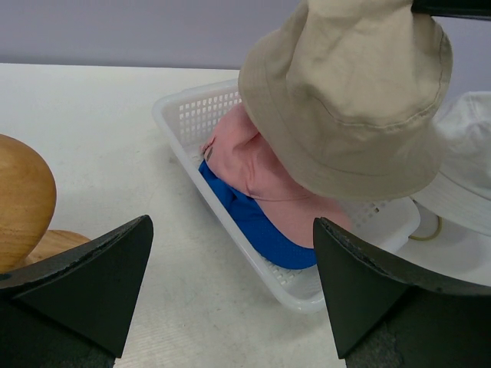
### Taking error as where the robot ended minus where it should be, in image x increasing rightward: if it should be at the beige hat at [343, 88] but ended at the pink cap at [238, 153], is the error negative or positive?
negative

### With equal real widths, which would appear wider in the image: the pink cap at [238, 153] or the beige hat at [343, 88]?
the beige hat

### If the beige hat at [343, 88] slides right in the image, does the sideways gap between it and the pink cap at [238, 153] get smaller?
no

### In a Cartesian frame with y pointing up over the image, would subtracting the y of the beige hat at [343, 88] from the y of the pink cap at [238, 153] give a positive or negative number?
negative

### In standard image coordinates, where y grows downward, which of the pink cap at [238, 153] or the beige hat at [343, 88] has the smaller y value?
the beige hat

